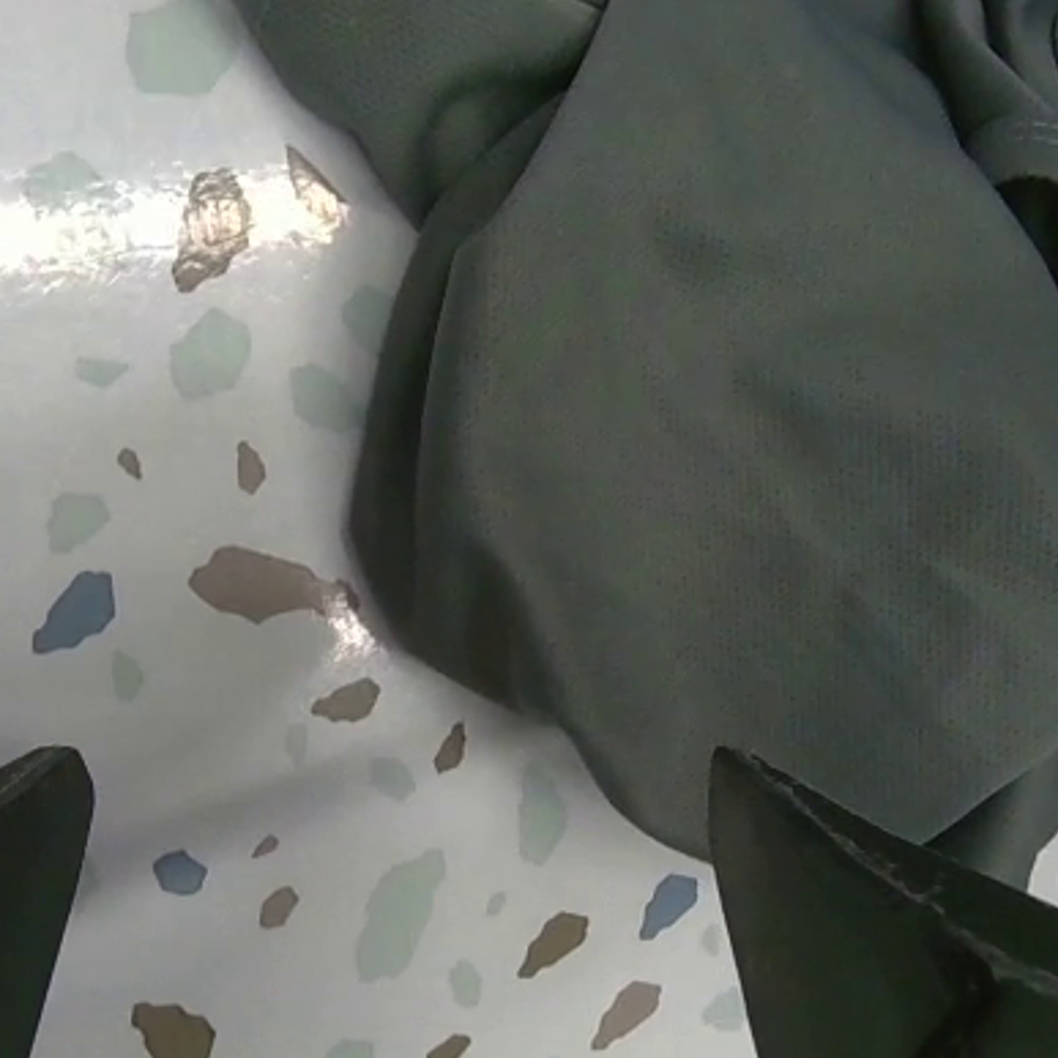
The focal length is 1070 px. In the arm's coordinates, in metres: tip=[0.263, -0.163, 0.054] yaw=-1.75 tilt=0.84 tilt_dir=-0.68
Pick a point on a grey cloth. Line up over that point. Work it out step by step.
Grey cloth: at (832, 359)
Spot straight below the gripper: (278, 700)
Offset right in the picture ≈ 0.082 m
Offset up in the picture ≈ 0.060 m
Picture right, in the arm's axes = (cos(yaw), sin(yaw)) = (cos(-1.75), sin(-1.75)) = (-0.178, -0.984)
Picture up, in the arm's axes = (-sin(yaw), cos(yaw)) = (0.984, -0.178)
Move = offset right × picture right + offset up × picture up = 0.082 × (-0.178, -0.984) + 0.060 × (0.984, -0.178) = (0.044, -0.091) m
Target = tip + move = (0.263, -0.163) + (0.044, -0.091) = (0.307, -0.254) m
Distance to move = √(0.044² + (-0.091)²) = 0.101 m
Lined up before moving (within 0.02 m)? 0.101 ≥ 0.02, so no
